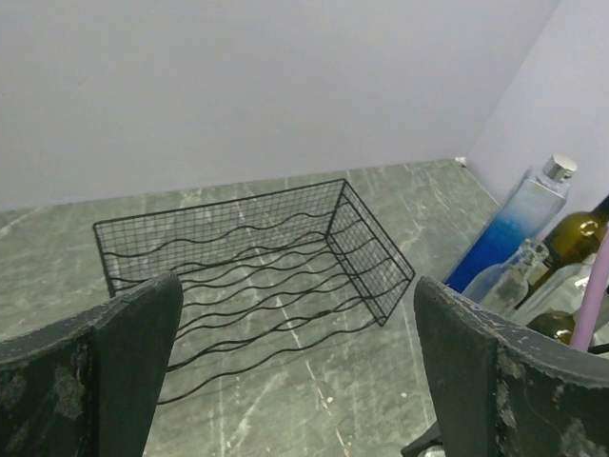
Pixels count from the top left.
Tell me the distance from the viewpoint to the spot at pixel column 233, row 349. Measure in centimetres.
around 58.3 centimetres

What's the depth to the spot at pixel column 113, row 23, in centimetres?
around 54.0 centimetres

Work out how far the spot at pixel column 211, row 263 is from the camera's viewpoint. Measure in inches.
around 26.7 inches

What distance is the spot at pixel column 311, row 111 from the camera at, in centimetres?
around 77.5 centimetres

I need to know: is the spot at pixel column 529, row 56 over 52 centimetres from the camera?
yes

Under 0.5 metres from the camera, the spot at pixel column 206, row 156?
no

